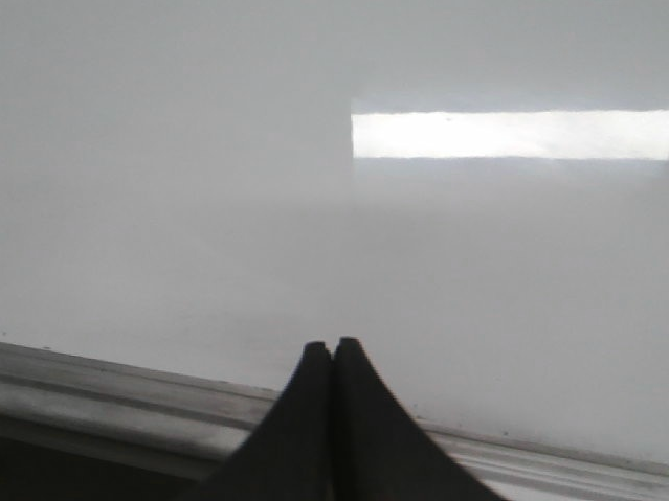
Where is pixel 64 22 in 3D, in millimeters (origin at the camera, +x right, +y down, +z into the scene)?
(-128, -109, 244)

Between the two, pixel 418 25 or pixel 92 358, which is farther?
pixel 92 358

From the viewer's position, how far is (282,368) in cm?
23.9

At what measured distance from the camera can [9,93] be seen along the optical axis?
0.249m

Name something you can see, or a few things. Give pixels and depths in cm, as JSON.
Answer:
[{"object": "board", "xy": [209, 208], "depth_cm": 23.3}]

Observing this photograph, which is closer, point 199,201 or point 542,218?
point 542,218

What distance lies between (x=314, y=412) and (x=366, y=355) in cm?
15.2

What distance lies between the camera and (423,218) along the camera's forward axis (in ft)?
0.712

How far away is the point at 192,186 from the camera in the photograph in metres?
0.234

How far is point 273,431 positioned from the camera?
0.257 feet

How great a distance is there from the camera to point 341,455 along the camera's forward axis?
9.2 cm

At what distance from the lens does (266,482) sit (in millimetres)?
65

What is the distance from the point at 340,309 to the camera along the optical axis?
229 millimetres

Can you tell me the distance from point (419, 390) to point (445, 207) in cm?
8.3

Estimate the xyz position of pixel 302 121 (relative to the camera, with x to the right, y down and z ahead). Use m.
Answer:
(-0.014, -0.057, 0.227)

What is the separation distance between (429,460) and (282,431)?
0.072 feet

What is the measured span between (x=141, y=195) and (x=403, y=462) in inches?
7.96

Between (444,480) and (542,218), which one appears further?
(542,218)
